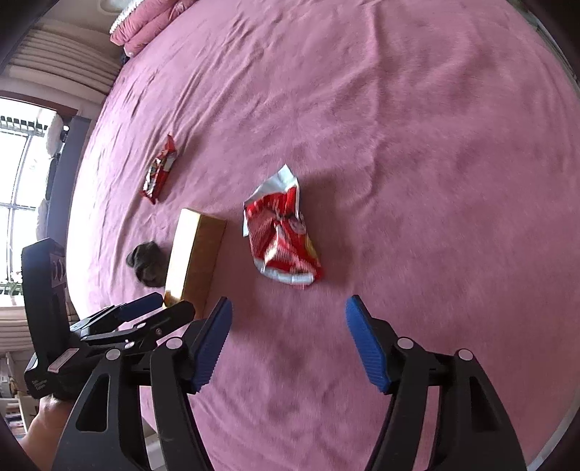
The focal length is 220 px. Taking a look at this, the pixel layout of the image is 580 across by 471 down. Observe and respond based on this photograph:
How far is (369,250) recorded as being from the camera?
0.160 meters

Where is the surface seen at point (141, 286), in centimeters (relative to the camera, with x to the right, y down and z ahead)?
(-24.2, 7.1, 30.3)

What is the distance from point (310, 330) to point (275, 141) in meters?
0.181

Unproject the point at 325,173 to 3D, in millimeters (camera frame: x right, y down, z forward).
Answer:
(31, -59, 179)

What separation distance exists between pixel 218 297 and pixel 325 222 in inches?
5.44

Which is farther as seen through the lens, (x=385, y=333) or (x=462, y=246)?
(x=462, y=246)

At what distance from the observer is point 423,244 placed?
0.142 metres

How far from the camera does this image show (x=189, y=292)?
0.210m

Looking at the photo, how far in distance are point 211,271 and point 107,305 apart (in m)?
0.428

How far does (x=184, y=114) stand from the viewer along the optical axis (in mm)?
291

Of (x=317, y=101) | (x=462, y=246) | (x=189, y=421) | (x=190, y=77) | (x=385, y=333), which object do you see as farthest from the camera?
(x=190, y=77)

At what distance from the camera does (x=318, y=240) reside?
7.04 inches

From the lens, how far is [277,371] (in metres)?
0.187

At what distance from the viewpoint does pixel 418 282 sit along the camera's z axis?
14.2 cm

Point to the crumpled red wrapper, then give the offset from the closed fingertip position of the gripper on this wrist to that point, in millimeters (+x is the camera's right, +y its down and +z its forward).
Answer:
(283, 236), offset (-5, -42, 41)

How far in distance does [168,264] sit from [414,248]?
28.7cm

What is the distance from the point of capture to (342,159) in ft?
0.567
